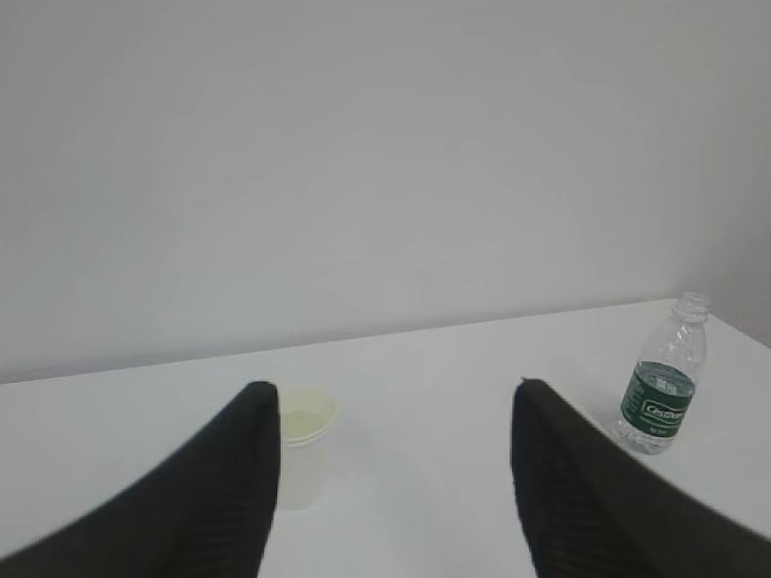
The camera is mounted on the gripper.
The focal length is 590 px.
| the bottle estimated length | 0.173 metres |
| distance the bottle at (670, 364) to the paper cup at (309, 410) | 0.355 metres |
